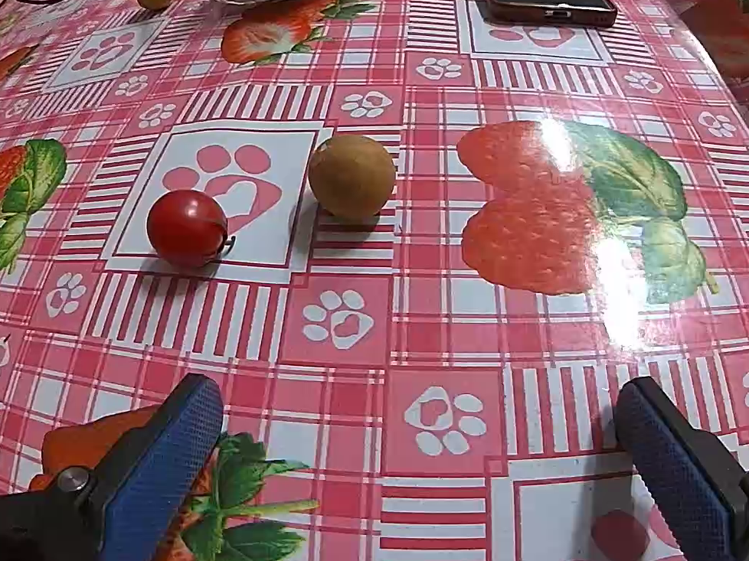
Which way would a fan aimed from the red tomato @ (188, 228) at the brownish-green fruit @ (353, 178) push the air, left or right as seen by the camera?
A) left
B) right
B) right
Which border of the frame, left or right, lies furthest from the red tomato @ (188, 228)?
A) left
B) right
B) right
